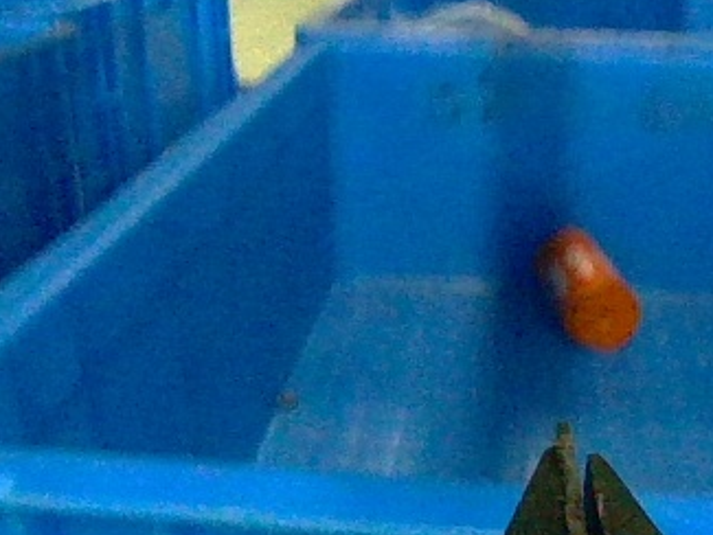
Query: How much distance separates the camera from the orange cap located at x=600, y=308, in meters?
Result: About 0.507 meters from the camera.
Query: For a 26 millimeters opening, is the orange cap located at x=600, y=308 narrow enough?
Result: no
